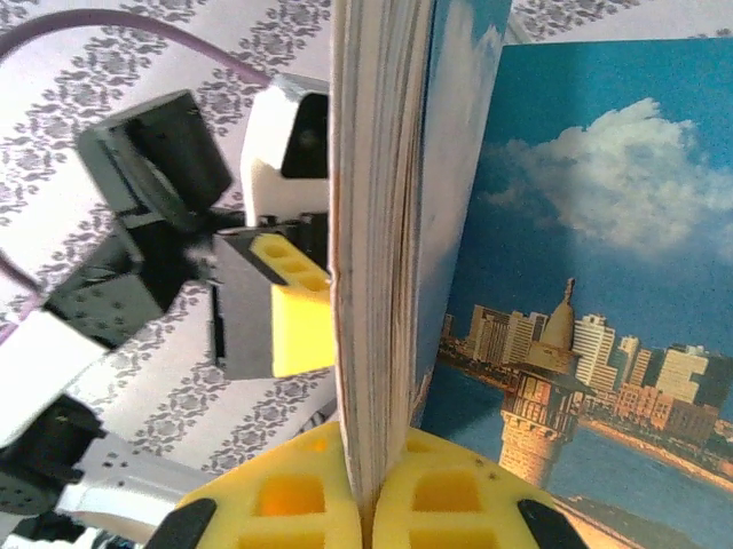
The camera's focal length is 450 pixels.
distance camera the surface at (147, 528)
Give it in cm.
Answer:
45.0 cm
distance camera the surface at (150, 438)
Give it in cm.
Answer:
74.6 cm
distance camera the surface at (111, 141)
Give it in cm.
Answer:
23.3 cm
distance camera the surface at (257, 308)
Give it in cm.
Answer:
16.4 cm
distance camera the surface at (50, 307)
Give it in cm.
Answer:
28.7 cm
distance camera the surface at (423, 498)
Give it in cm.
Answer:
7.2 cm
